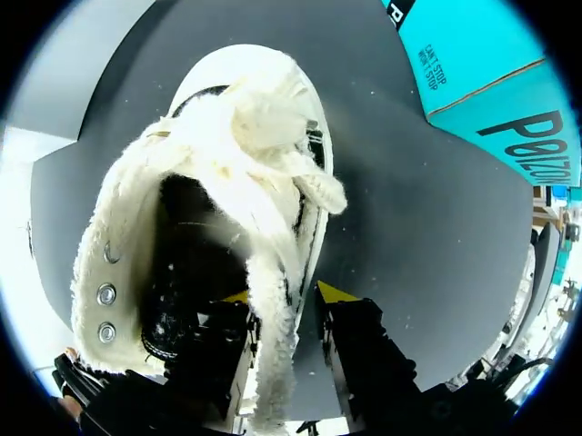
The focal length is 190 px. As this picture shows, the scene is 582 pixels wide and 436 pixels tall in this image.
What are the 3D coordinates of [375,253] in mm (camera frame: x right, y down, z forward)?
(61, 28, 130)

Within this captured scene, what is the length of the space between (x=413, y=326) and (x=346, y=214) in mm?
138

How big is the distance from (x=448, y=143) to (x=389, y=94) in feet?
0.240

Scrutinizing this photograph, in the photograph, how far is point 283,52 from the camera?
0.380ft

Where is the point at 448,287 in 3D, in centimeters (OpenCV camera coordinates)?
(15.9, 7.3, 13.6)

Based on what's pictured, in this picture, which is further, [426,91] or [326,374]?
[326,374]

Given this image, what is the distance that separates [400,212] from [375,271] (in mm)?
48

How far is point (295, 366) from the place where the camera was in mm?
137

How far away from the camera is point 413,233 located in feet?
0.427

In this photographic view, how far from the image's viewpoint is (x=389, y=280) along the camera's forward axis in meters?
0.132

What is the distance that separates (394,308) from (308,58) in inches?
8.67

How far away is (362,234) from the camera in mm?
129

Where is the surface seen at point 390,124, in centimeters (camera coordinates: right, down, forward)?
(7.6, -7.0, 12.3)

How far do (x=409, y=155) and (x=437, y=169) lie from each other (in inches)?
1.33

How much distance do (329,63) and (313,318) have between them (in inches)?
8.00

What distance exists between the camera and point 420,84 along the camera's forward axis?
113 mm

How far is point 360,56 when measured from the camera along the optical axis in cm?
11.8

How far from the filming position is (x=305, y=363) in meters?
0.137

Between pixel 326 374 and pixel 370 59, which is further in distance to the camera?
pixel 326 374

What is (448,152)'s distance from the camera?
0.126 metres
